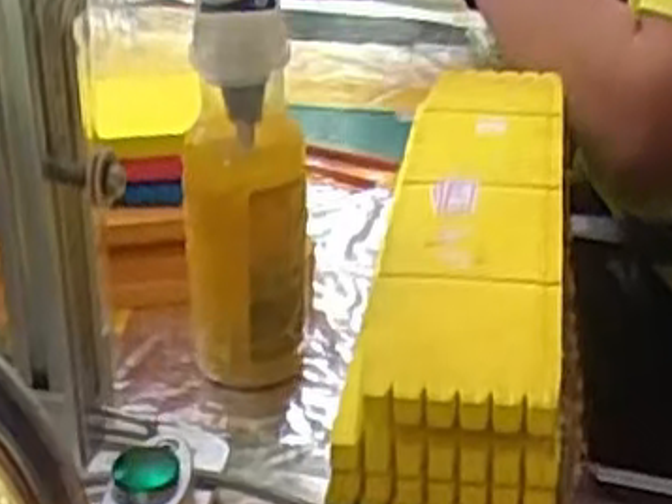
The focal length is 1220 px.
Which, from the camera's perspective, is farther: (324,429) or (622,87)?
(622,87)

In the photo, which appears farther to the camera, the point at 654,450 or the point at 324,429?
the point at 654,450

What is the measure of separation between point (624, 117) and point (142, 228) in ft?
1.29

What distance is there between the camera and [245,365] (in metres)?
0.57

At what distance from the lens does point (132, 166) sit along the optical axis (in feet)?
2.02

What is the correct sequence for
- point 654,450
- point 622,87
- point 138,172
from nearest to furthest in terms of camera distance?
point 138,172 → point 622,87 → point 654,450

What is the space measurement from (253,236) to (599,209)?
545 mm

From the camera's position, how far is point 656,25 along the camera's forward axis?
0.85m

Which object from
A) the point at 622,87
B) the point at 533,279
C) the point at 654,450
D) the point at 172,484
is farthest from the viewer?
the point at 654,450

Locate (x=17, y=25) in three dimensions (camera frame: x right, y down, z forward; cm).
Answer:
(-10.0, -7.1, 38.3)

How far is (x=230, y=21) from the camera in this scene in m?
0.50

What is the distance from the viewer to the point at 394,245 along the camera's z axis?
0.53 metres

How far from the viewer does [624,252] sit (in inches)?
40.63

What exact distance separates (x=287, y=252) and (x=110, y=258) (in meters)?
0.12

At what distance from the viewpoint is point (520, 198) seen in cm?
58.5

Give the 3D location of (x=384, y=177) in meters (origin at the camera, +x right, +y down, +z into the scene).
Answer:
(0.030, -0.047, 0.796)

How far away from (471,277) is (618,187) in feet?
1.51

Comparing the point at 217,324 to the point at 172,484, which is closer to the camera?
the point at 172,484

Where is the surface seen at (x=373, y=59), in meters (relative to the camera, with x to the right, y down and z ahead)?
(0.029, -0.159, 1.037)

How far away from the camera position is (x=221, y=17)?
49.8 centimetres

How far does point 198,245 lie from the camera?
1.758ft

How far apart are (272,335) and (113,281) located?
11.1 centimetres

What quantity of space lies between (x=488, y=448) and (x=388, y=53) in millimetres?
656
